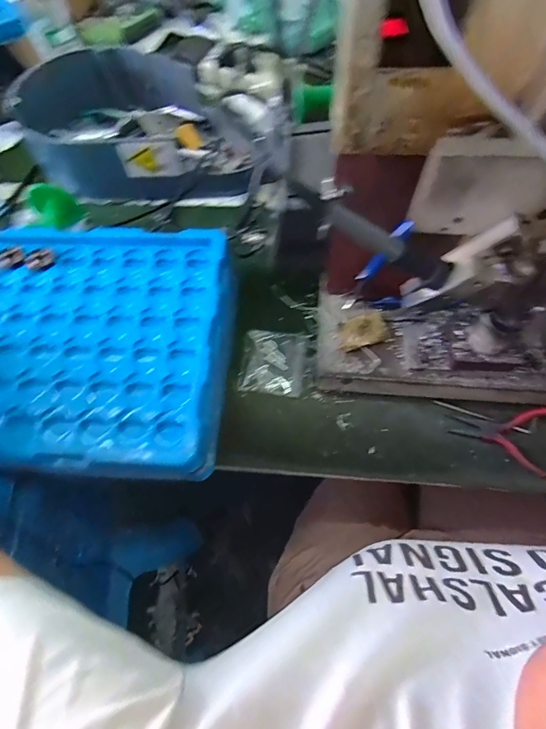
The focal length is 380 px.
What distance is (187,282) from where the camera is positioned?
0.431 meters

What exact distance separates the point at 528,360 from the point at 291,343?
0.240 m

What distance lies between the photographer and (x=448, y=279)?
0.278 m

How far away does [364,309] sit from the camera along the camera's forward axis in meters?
0.410

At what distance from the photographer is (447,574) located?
11.28 inches

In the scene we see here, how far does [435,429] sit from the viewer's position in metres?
0.408

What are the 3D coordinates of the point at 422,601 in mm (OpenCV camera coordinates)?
(102, 162, 258)

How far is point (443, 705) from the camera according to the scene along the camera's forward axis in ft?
0.606

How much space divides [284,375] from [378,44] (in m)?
0.299

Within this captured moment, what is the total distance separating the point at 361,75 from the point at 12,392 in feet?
1.371

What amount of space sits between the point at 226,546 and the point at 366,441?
779mm

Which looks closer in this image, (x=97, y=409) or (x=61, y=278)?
(x=97, y=409)

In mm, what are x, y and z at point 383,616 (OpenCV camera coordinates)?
(71, 162, 243)

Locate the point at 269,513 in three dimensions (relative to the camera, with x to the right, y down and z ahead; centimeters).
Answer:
(-0.9, 42.1, 106.5)

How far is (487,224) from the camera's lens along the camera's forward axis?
0.253m

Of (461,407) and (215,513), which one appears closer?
(461,407)

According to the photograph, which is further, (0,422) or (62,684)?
(0,422)

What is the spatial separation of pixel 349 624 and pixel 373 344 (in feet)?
0.807

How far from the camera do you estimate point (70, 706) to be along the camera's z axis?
16.7 centimetres

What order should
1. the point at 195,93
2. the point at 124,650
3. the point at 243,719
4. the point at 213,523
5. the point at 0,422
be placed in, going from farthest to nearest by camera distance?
1. the point at 213,523
2. the point at 195,93
3. the point at 0,422
4. the point at 124,650
5. the point at 243,719

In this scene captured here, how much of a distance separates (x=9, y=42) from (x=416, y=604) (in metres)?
0.966

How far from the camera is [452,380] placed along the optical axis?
1.248ft

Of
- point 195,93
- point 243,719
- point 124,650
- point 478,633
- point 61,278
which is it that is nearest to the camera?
point 243,719
